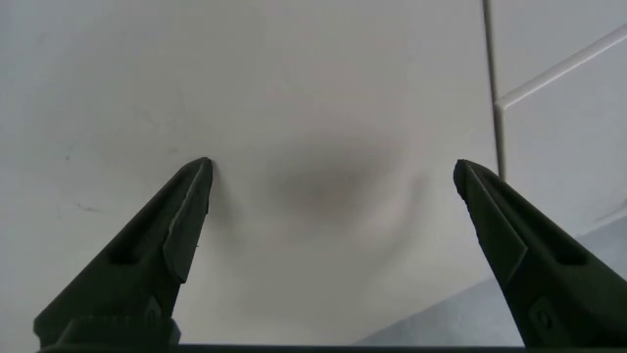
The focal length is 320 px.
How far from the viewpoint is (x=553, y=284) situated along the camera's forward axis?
0.076 meters

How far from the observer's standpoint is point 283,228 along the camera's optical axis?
0.168 metres

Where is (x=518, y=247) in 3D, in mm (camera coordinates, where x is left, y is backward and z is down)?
(-58, -89, 20)

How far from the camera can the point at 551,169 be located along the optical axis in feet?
0.670

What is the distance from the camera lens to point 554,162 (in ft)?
0.651

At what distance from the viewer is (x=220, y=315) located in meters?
0.212

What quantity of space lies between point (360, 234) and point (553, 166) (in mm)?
131

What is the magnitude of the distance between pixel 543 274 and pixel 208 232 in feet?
0.436

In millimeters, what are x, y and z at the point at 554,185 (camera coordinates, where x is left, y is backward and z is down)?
(-168, -220, 7)

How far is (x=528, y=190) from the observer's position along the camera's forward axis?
0.703 feet

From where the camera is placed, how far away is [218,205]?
0.146m

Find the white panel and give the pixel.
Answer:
(323,118)

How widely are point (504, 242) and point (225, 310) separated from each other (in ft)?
0.570

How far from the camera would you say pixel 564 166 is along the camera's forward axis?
206mm
